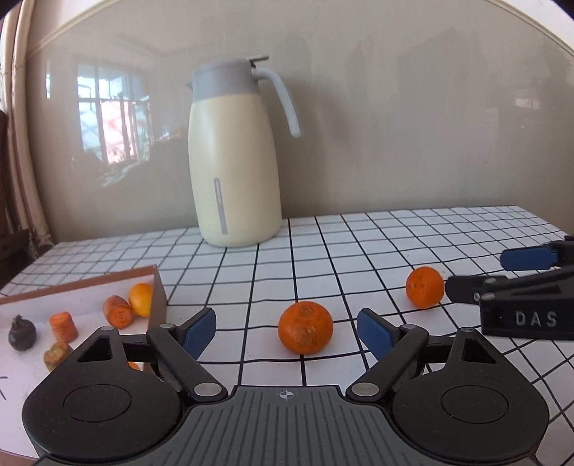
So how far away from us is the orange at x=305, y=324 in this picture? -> The camera is 0.188 metres from the orange at x=305, y=324.
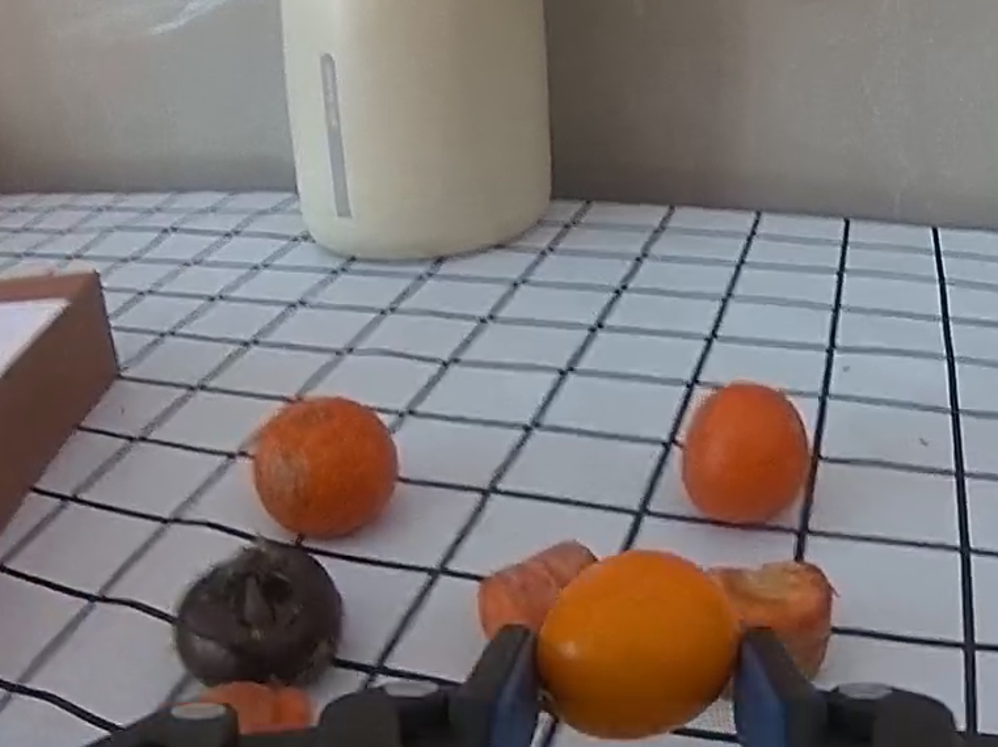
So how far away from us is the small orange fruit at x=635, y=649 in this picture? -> The camera is 0.134 metres from the small orange fruit at x=635, y=649.
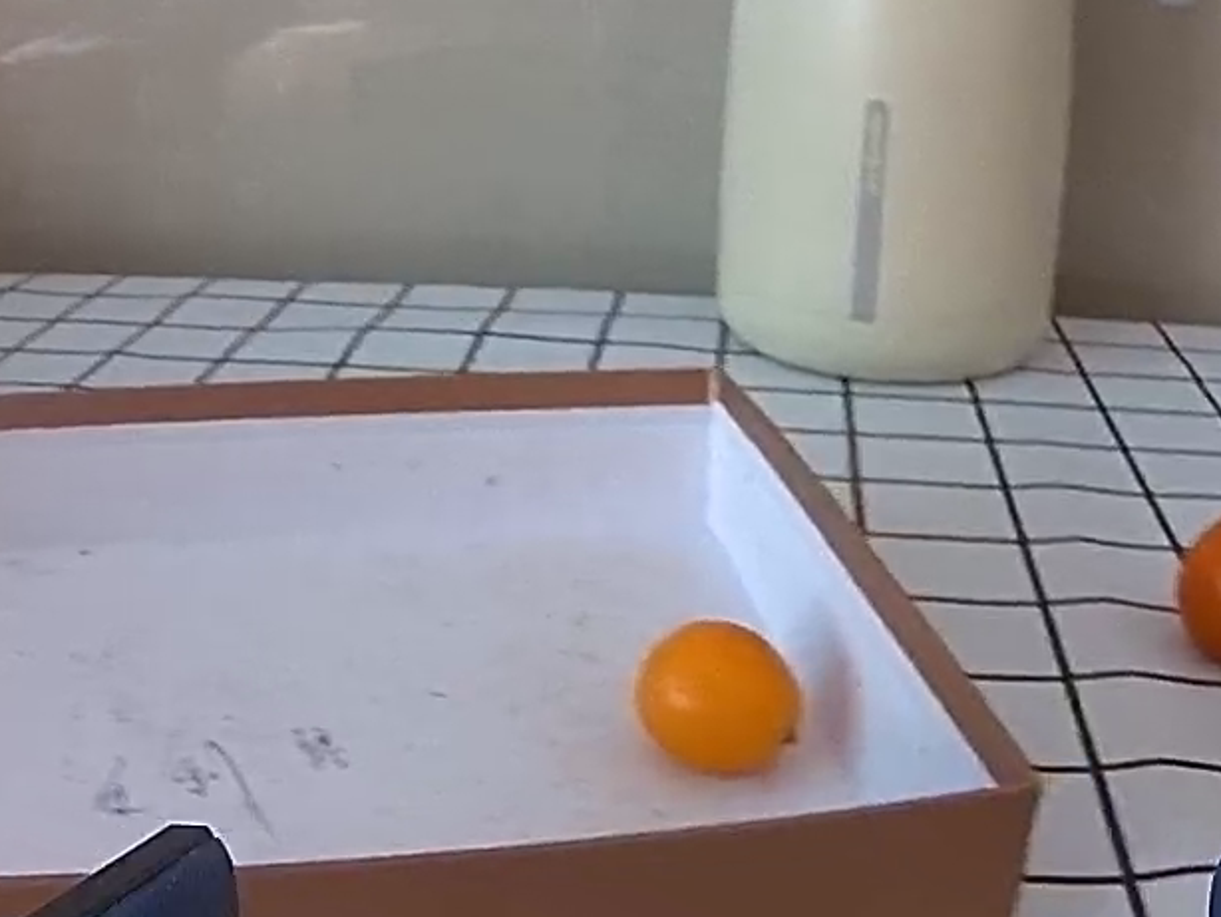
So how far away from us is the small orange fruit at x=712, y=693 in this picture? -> The camera is 0.300 metres from the small orange fruit at x=712, y=693.
